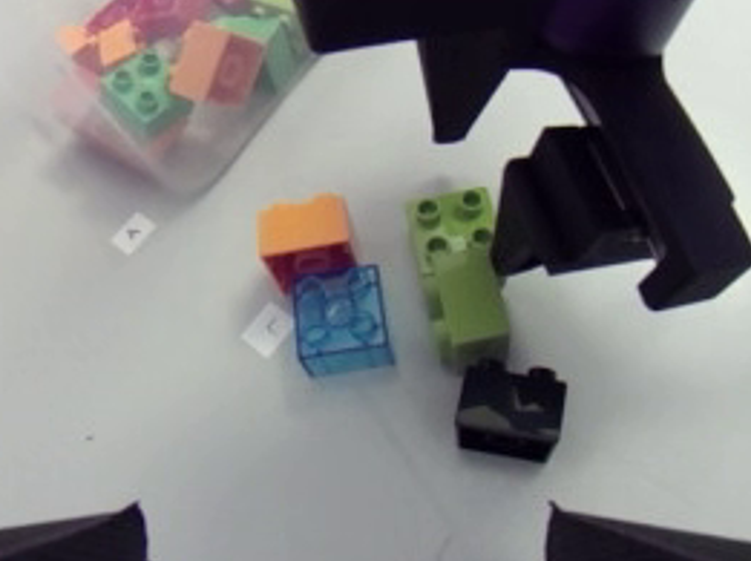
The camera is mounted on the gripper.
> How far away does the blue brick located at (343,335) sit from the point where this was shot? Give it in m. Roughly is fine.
0.22
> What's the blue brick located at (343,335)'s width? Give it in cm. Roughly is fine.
3
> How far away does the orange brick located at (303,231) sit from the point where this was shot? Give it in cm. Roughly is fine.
22
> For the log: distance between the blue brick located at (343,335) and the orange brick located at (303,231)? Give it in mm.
39
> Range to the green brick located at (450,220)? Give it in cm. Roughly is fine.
23
